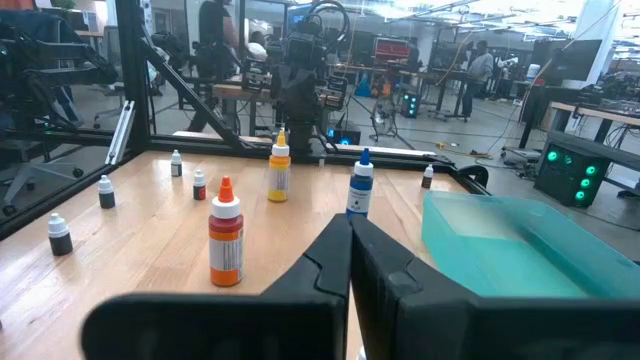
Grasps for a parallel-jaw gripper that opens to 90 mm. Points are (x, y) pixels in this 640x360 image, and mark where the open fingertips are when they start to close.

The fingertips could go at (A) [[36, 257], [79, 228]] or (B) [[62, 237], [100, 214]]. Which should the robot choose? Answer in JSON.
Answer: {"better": "A", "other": "finger_hits_object"}

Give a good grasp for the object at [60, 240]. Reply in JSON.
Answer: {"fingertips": [[38, 247], [81, 237]]}

